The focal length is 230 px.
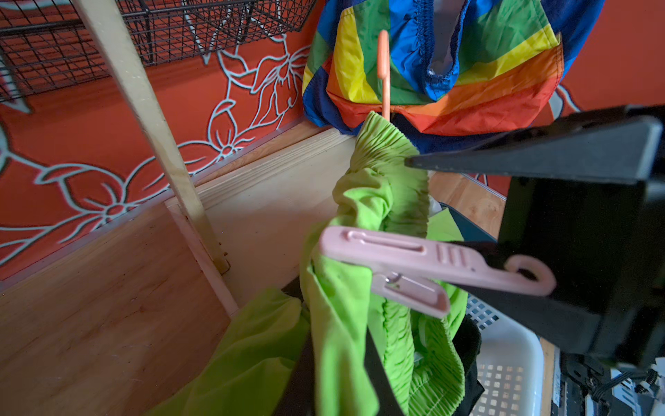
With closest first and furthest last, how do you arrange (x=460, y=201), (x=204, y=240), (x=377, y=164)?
(x=377, y=164)
(x=204, y=240)
(x=460, y=201)

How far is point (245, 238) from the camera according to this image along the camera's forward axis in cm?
42.1

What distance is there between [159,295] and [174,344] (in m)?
0.075

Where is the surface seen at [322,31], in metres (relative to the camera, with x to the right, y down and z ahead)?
(-0.027, -0.321, 0.470)

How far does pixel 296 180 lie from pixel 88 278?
36.3 centimetres

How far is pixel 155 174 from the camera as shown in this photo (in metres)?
0.440

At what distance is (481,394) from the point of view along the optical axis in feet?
0.967

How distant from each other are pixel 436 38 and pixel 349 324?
46.1 cm

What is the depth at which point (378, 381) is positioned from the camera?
0.065m

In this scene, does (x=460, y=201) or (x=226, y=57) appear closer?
(x=226, y=57)

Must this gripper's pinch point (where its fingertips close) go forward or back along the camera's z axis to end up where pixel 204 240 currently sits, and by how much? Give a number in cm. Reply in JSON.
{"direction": "forward", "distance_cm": 20.7}

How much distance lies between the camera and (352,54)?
1.405 feet

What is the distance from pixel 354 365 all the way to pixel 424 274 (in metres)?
0.045

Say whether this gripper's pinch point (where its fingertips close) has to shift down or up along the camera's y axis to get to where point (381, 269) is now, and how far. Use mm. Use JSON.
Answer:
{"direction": "up", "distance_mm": 23}

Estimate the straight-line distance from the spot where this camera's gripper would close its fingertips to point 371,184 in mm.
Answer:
77

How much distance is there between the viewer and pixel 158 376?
0.296 m

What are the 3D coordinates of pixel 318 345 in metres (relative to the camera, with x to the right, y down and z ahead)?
(-0.006, 0.044, 0.076)

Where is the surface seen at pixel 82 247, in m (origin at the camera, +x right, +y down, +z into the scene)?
(-0.406, 0.069, 0.371)

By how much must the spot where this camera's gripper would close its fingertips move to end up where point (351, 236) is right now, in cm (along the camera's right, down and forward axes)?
(0.6, -3.6, 0.7)

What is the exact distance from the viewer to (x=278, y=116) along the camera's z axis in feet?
2.032

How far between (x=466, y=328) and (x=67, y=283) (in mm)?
561

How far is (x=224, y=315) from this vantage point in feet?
1.143

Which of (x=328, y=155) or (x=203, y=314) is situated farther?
(x=328, y=155)

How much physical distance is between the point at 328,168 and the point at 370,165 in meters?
0.418

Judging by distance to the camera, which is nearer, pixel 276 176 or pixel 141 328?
pixel 141 328

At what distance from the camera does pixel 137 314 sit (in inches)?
12.99

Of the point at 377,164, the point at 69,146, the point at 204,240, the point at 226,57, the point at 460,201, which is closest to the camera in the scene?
the point at 377,164
